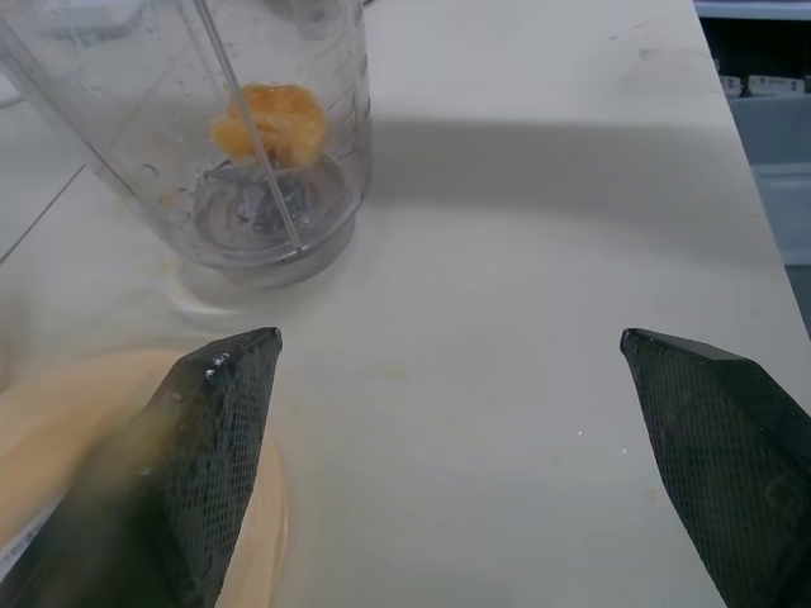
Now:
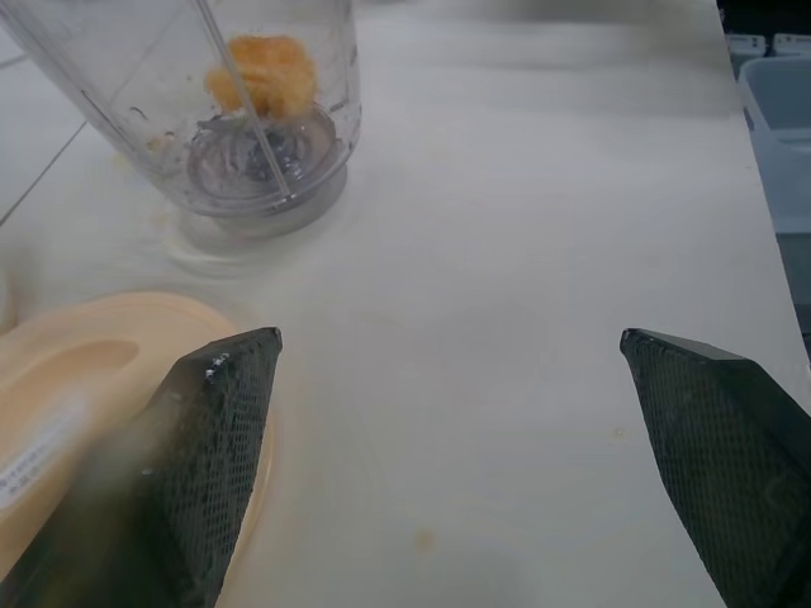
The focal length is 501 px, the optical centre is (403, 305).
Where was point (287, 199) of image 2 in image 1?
[297, 251]
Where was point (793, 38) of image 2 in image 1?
[766, 80]
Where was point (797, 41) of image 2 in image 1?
[770, 82]
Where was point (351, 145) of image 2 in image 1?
[362, 195]
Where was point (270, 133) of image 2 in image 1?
[279, 182]
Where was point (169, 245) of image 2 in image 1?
[170, 296]
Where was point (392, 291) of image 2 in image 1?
[406, 343]
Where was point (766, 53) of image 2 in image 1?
[741, 94]
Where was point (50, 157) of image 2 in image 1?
[46, 206]
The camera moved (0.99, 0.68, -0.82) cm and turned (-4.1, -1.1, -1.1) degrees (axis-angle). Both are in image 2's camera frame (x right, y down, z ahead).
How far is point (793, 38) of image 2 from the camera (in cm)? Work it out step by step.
Same point in image 1: (766, 80)
Lens distortion: too large to triangulate
Depth ≈ 96.1 cm
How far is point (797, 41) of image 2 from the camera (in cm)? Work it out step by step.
Same point in image 1: (770, 82)
Lens distortion: too large to triangulate
Depth ≈ 95.7 cm
